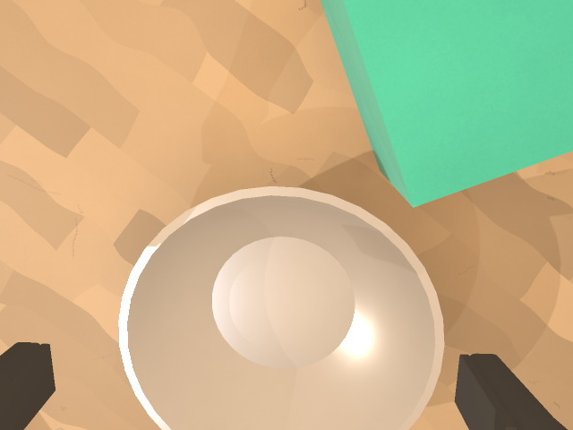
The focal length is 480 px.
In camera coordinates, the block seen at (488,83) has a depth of 118 mm.
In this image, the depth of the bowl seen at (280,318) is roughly 198 mm.
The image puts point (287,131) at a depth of 183 mm.
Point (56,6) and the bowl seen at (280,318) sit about 148 mm from each other.
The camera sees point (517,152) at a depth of 122 mm.
